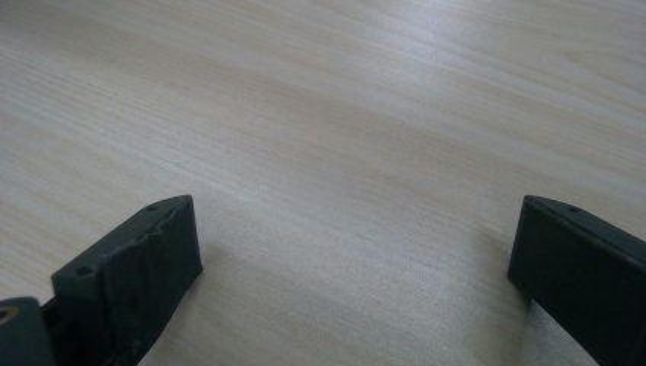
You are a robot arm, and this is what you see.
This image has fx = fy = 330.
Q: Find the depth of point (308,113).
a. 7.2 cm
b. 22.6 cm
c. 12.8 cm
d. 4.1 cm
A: c
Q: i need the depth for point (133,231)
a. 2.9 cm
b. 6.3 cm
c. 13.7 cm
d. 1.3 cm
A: b
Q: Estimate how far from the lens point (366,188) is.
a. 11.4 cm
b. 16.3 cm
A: a
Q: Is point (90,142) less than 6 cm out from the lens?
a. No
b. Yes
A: a
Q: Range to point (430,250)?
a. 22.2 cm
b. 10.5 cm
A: b
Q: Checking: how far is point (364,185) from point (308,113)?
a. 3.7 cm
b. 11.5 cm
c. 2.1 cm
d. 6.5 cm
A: a
